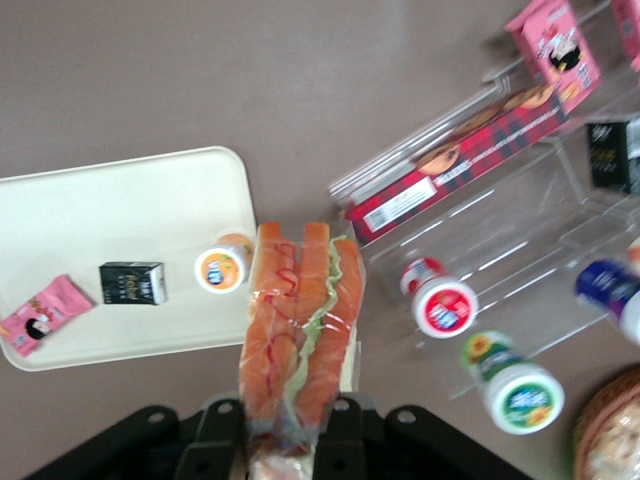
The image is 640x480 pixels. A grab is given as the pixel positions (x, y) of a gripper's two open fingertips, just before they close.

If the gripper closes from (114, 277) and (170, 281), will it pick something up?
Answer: No

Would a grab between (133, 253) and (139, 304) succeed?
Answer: Yes

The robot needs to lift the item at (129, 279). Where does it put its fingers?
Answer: [[114, 248], [118, 308]]

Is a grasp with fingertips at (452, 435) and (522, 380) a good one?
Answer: No

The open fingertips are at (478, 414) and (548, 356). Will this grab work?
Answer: Yes

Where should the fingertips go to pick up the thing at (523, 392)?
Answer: [[473, 408], [548, 357]]

